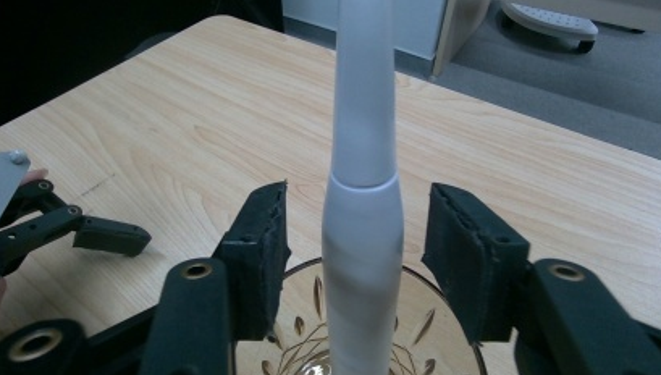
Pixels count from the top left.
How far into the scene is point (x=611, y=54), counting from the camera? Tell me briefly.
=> In this image, the depth of point (x=611, y=54) is roughly 1447 millimetres.
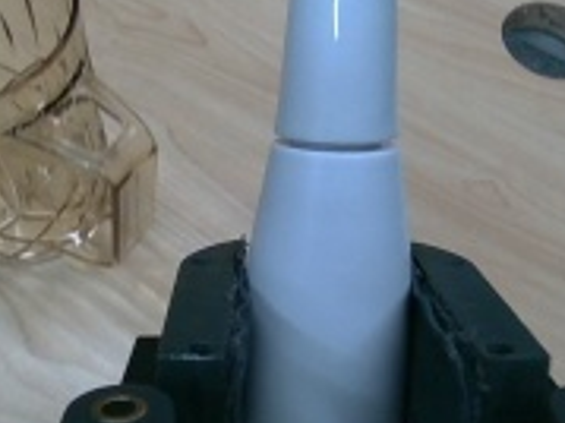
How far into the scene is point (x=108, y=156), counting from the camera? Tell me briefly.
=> In this image, the depth of point (x=108, y=156) is roughly 203 millimetres.
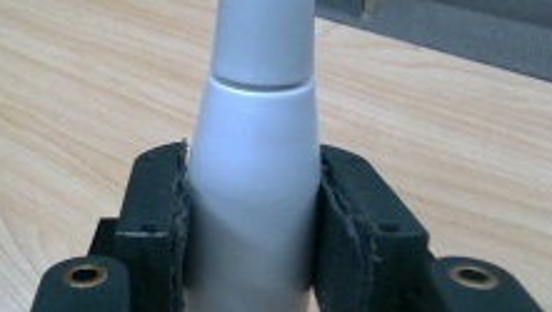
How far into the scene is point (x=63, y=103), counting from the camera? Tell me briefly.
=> In this image, the depth of point (x=63, y=103) is roughly 324 millimetres.
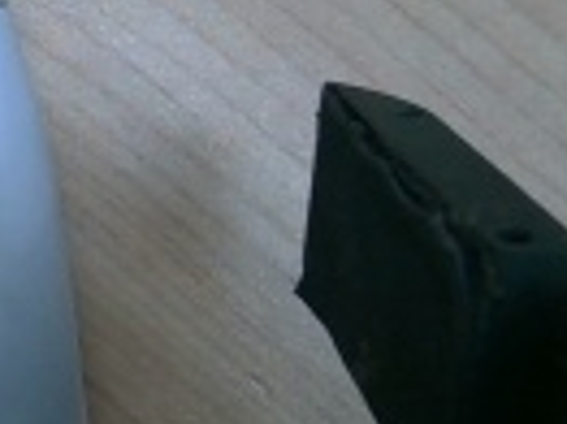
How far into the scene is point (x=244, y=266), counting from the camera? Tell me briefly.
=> In this image, the depth of point (x=244, y=266) is roughly 142 millimetres.
